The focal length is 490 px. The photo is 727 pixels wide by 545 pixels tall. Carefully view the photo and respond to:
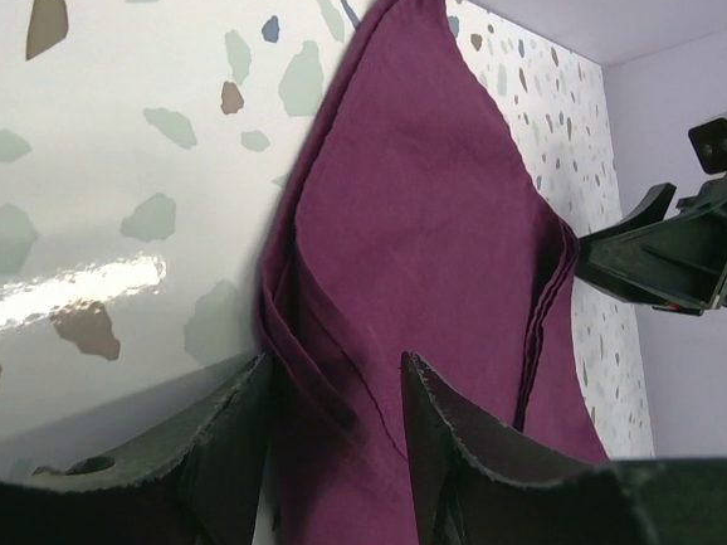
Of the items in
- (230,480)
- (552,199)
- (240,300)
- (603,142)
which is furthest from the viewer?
(603,142)

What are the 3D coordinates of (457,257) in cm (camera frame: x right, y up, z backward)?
(5.0, 0.8, -26.1)

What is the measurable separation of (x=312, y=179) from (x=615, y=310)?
50.2 centimetres

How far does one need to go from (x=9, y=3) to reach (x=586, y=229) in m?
0.492

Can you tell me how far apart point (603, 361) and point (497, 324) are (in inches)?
10.51

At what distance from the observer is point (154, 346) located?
4.88 inches

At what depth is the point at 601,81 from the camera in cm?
62.3

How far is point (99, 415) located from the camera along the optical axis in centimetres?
11.2

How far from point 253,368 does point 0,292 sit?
5.8 cm

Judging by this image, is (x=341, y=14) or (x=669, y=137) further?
(x=669, y=137)

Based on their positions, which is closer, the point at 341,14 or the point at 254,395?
the point at 254,395

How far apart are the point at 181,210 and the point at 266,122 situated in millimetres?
46

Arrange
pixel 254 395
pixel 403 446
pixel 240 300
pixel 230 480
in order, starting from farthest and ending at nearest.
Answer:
1. pixel 403 446
2. pixel 240 300
3. pixel 254 395
4. pixel 230 480

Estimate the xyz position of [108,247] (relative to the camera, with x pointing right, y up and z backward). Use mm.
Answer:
(-61, 6, -117)

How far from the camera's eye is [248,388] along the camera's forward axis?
0.112m

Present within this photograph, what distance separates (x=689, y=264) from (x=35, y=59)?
1.166 ft

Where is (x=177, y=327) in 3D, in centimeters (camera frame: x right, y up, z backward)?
(-4.9, -1.5, -13.0)

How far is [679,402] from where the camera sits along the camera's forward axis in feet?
2.241

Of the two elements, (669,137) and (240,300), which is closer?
(240,300)

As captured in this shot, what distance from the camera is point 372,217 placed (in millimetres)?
202

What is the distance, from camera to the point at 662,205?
0.387 metres

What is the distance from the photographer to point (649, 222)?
0.382 m

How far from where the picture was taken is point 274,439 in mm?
152
